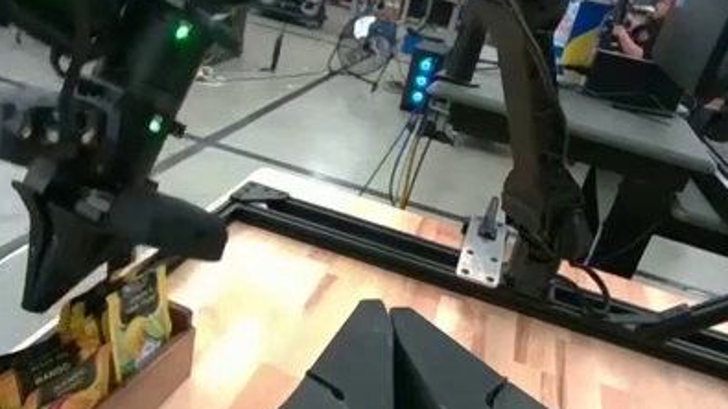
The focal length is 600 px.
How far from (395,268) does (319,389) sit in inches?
25.03

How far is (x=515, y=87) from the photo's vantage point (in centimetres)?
55.4

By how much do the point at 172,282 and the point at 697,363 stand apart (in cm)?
56.4

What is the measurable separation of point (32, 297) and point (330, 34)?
5.016 m

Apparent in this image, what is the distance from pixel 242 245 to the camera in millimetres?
682

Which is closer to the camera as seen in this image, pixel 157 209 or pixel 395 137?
pixel 157 209

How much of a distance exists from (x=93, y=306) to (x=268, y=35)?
4.816m

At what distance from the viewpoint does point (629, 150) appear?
0.874 meters

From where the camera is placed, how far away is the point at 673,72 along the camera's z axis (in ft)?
3.231

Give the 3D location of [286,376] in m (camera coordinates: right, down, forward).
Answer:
(-0.067, 0.148, 0.505)

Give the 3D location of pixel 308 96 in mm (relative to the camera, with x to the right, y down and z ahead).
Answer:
(-382, -730, 4088)

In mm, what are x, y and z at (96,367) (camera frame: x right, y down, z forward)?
(-178, 108, 385)

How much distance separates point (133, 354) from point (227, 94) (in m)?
3.539

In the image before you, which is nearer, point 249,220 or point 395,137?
point 249,220

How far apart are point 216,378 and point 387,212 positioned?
0.395 m

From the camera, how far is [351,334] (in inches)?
3.53

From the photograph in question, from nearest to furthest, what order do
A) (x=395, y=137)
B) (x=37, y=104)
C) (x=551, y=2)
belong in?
(x=37, y=104) < (x=551, y=2) < (x=395, y=137)

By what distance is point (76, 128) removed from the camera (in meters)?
0.314

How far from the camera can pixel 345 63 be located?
15.491ft

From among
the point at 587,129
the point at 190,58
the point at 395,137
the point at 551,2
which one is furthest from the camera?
the point at 395,137

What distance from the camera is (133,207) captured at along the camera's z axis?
1.021 feet

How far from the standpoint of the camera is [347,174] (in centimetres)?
307.2

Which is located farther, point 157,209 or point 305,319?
point 305,319
